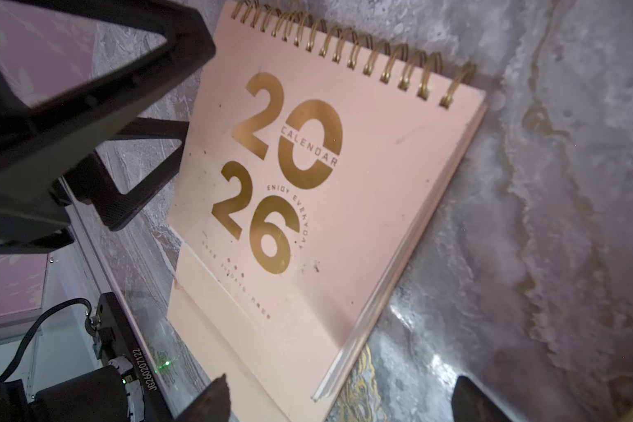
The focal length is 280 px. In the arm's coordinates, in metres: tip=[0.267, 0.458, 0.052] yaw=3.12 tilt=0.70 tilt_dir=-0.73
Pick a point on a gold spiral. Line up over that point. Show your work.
Gold spiral: at (283, 28)
Where the gripper would land: (382, 352)
Error right in the picture: about -0.046 m
Error up in the picture: about 0.142 m
Picture right, in the arm's axes = (cos(yaw), sin(yaw)) = (cos(3.12), sin(3.12)) = (-1.000, 0.022)
Picture up, in the arm's axes = (-sin(yaw), cos(yaw)) = (-0.022, -1.000)
Move = error right * picture right + error up * picture up = -0.046 * (-1.000, 0.022) + 0.142 * (-0.022, -1.000) = (0.043, -0.143) m
New position = tip + move = (0.267, 0.458) + (0.043, -0.143) = (0.310, 0.315) m
Distance to move = sqrt(0.043^2 + (-0.143)^2) = 0.149 m
Lined up before the move (within 0.02 m)? 0.149 >= 0.02, so no
